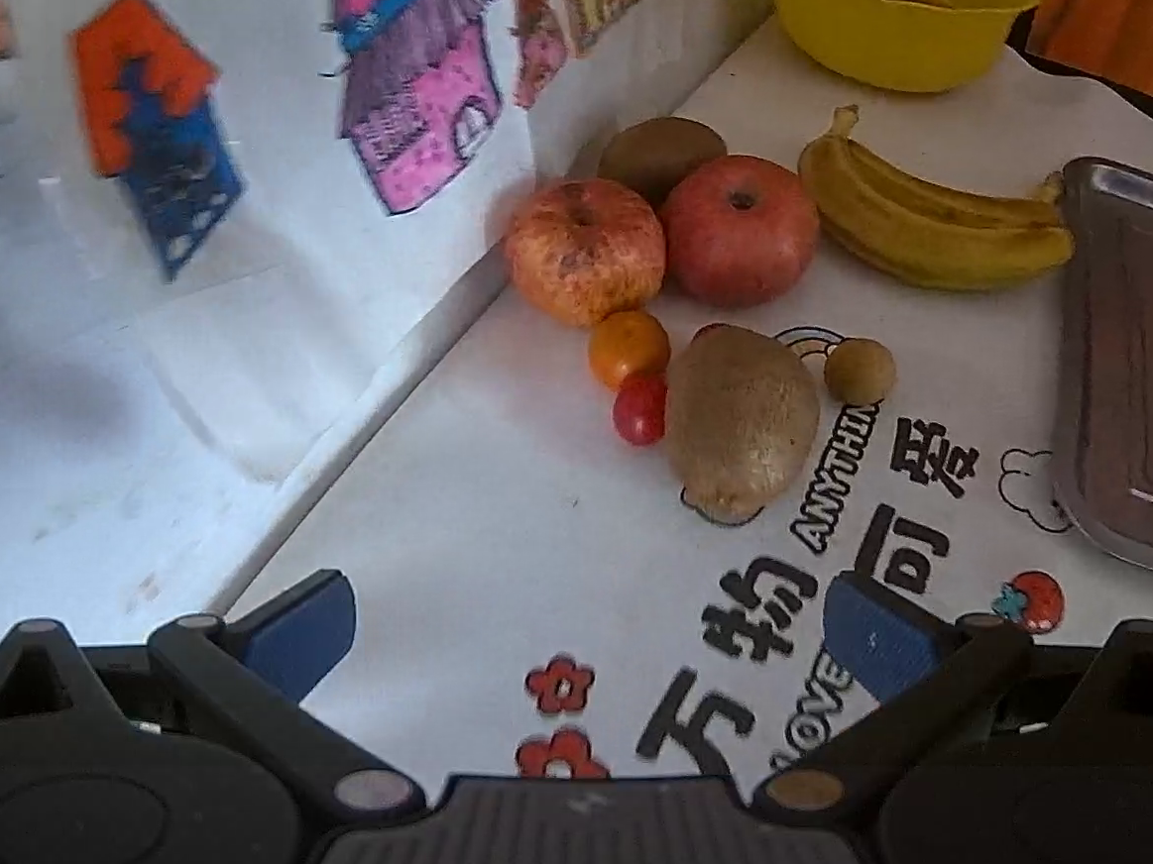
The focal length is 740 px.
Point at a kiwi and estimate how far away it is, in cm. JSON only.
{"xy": [742, 397], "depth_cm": 24.8}
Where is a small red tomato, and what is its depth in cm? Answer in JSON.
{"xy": [642, 397], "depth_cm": 28.0}
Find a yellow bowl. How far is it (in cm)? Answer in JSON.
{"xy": [873, 40], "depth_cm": 39.9}
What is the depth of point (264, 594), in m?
0.252
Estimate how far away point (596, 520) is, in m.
0.269
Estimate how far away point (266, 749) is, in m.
0.064
